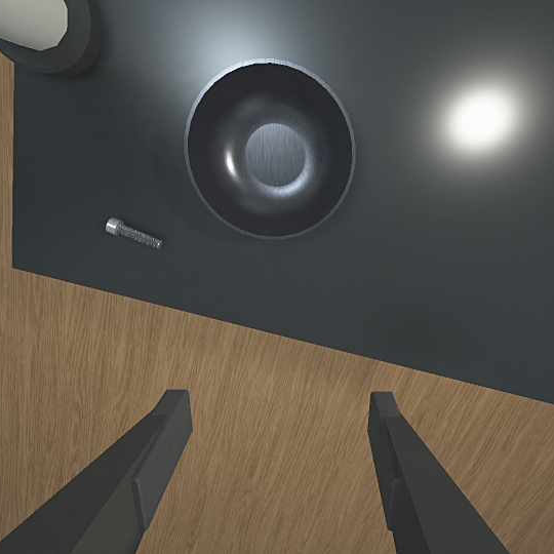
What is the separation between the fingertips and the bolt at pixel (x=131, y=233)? ~296 mm
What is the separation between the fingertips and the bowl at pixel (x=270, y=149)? ~268 mm
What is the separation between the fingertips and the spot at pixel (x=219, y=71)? ~307 mm
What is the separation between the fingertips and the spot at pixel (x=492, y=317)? ~348 mm
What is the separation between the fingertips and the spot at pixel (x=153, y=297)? ~309 mm
